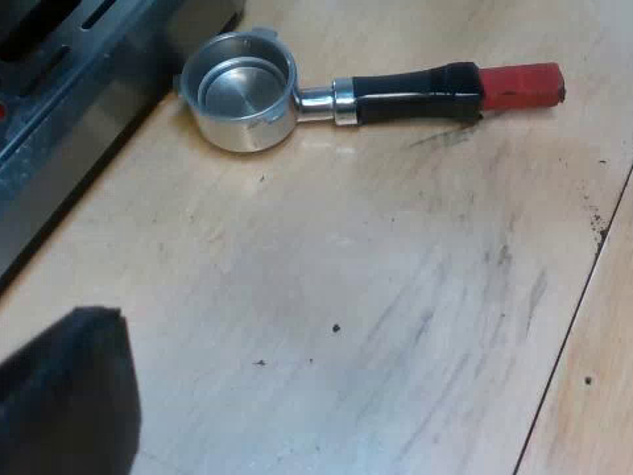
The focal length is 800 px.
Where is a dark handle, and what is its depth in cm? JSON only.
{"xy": [449, 91], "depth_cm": 43.1}
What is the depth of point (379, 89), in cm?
43.2
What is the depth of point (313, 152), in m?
0.438
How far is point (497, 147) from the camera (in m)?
0.448
